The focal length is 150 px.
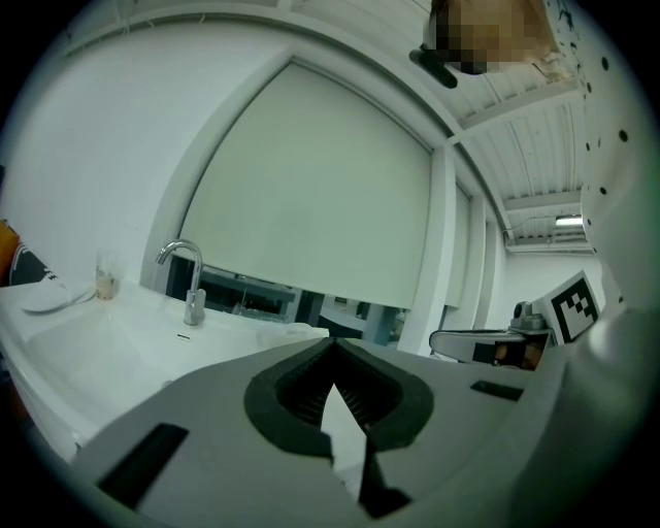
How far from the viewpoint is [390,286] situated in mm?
1006

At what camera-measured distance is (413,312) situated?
3.593 ft

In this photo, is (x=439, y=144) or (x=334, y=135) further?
(x=439, y=144)

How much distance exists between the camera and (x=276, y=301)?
1259mm

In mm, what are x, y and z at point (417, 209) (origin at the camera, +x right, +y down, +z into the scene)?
(701, -420, 1112)

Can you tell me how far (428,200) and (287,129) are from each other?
4.016 feet

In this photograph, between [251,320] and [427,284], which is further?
[427,284]

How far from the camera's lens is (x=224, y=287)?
109.1 cm

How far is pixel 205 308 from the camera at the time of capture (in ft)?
1.498

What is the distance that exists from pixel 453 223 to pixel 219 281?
199.0 cm

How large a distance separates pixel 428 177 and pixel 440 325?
1.719 m

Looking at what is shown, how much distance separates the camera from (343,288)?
862 millimetres

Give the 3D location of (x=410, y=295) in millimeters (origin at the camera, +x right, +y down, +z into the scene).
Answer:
(627, 254, 1102)

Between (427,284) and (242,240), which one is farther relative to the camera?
(427,284)

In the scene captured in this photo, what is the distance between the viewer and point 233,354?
0.366 metres

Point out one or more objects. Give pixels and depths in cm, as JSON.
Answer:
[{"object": "tap", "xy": [194, 306], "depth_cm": 35.5}]

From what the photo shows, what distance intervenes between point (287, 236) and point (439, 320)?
1270 mm

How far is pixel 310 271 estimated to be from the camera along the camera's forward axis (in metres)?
0.784
